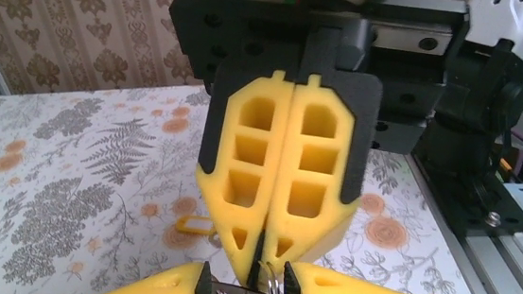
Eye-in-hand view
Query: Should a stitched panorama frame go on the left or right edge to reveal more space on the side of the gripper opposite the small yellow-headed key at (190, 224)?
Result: right
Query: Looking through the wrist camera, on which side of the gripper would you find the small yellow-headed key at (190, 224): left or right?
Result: left
